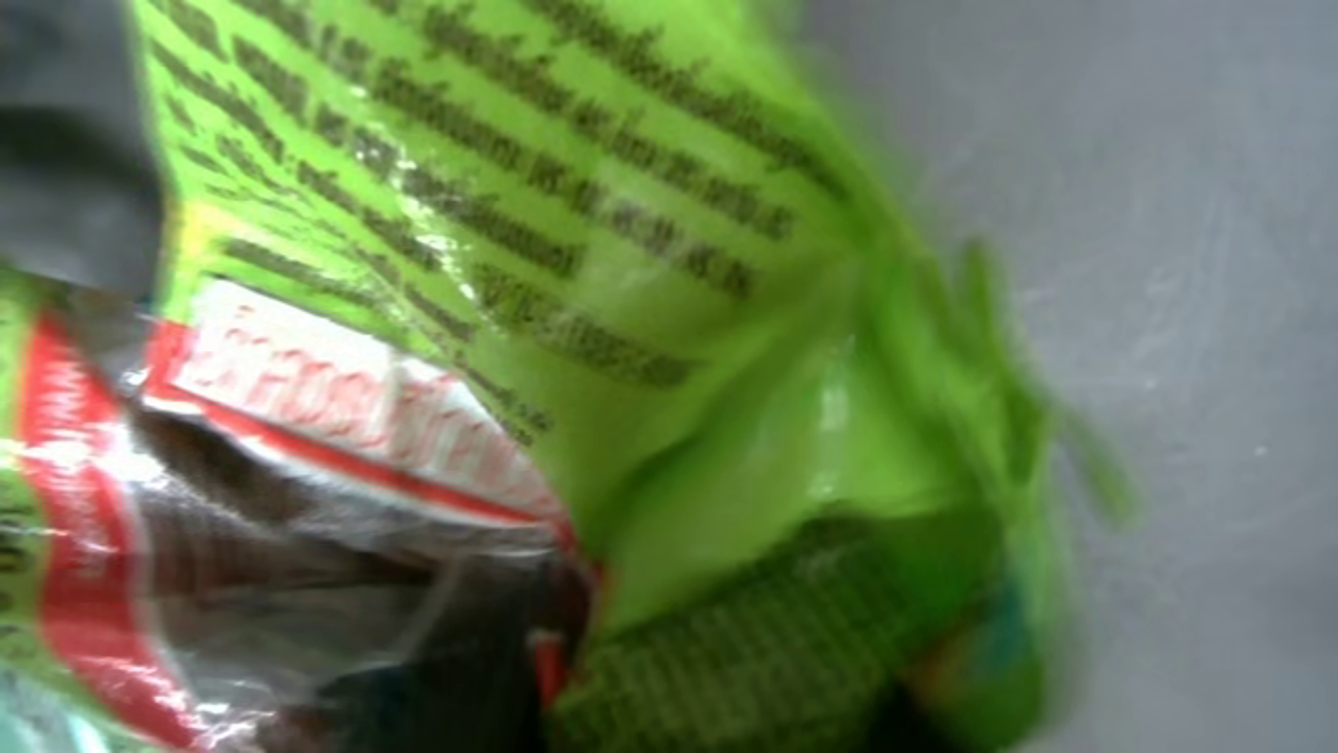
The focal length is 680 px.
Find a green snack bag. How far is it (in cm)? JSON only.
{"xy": [532, 199], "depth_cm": 10.1}
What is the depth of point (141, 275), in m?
0.120
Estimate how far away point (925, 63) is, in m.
0.109
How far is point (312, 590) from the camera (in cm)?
12.0
